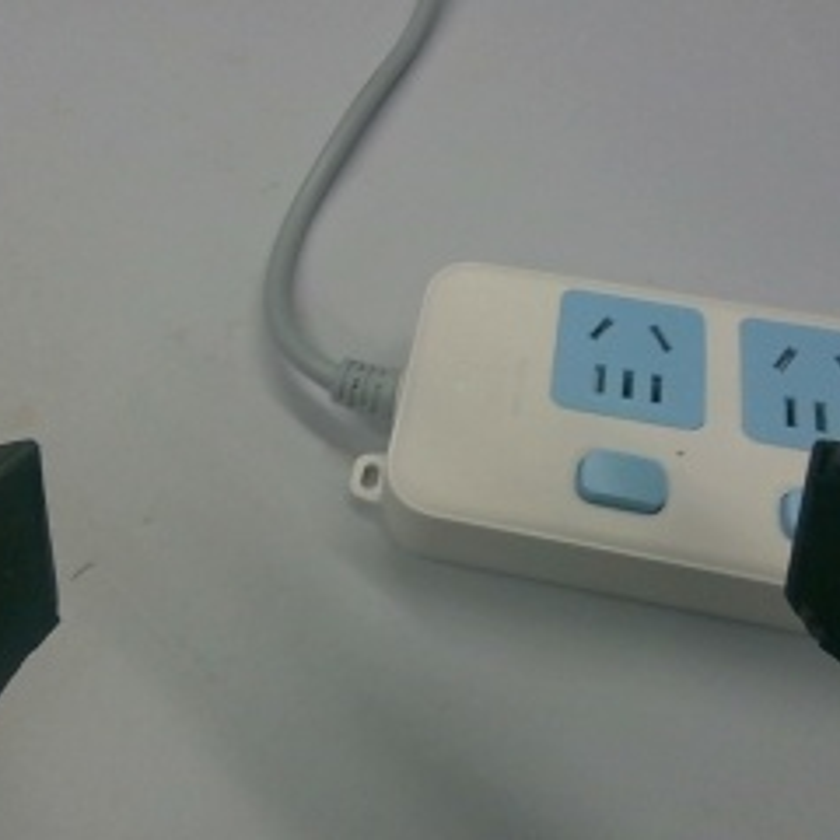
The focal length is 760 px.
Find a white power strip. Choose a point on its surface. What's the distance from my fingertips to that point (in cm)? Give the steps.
Where the fingertips would meet: pixel (412, 463), depth ≈ 11.2 cm
White power strip: pixel (614, 411), depth ≈ 17.0 cm
Forward = object depth − fingertip depth = 17.0 − 11.2 = 5.8 cm
Right of the fingertips ≈ 5.0 cm
Down from the fingertips ≈ -0.8 cm
Distance = √(forward² + right² + down²) = √(5.8² + 5.0² + (-0.8)²) = 7.7 cm
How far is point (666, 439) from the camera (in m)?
0.17
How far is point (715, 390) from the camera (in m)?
0.17
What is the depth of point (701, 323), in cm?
18.1
